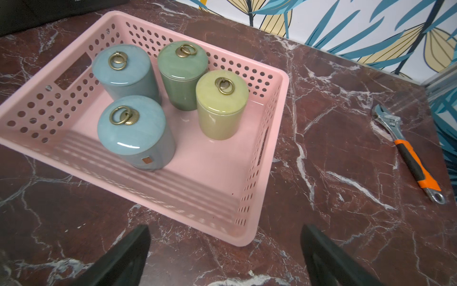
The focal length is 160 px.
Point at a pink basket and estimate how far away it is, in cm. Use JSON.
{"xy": [207, 190], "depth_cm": 26.4}
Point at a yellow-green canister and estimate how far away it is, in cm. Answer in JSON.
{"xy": [222, 91], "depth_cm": 22.3}
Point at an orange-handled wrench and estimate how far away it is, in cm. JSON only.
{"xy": [391, 121], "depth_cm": 35.3}
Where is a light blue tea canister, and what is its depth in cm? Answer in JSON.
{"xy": [134, 131], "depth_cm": 19.1}
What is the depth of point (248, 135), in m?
0.31
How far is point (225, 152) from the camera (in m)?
0.29
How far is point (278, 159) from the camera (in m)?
0.30
